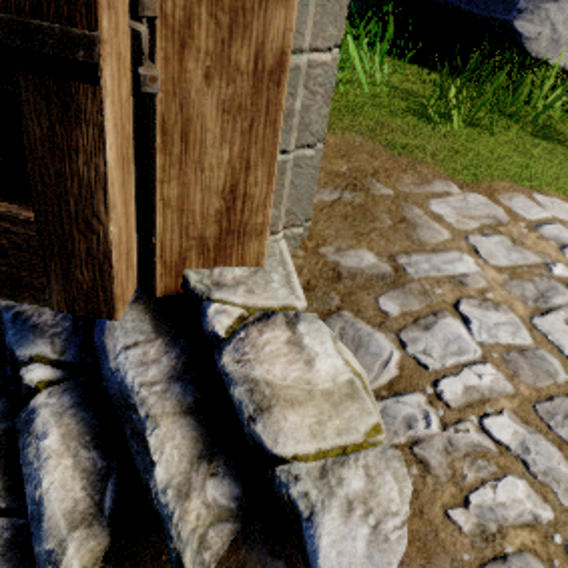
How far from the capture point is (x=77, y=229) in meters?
1.94

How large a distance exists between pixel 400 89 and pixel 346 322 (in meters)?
2.51

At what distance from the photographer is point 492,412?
208 centimetres

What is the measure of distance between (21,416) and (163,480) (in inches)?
25.1

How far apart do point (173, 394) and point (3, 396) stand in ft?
2.29

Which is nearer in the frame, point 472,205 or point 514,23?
point 472,205

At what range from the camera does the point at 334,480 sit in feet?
5.97

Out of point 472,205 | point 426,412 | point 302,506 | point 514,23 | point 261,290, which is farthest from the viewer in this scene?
point 514,23

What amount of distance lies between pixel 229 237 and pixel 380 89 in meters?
2.44

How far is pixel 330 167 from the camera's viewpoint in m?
3.34

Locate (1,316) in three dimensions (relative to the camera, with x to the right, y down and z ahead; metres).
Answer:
(-1.03, 0.13, 2.51)

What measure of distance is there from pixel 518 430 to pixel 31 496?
1.55 metres

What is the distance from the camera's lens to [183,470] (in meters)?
1.94

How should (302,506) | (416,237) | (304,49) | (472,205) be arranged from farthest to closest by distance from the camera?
(472,205) → (416,237) → (304,49) → (302,506)

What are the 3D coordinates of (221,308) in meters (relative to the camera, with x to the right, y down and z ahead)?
(-0.21, 0.09, 2.27)

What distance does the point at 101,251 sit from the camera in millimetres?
1980

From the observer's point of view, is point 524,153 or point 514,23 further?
point 514,23

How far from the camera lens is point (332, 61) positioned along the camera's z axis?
2.39m

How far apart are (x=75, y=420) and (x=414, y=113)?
2882mm

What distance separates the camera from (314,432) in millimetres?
1939

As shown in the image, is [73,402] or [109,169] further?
[73,402]

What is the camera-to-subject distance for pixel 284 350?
218 cm

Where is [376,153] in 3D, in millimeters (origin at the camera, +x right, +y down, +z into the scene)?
(521, -705, 3556)
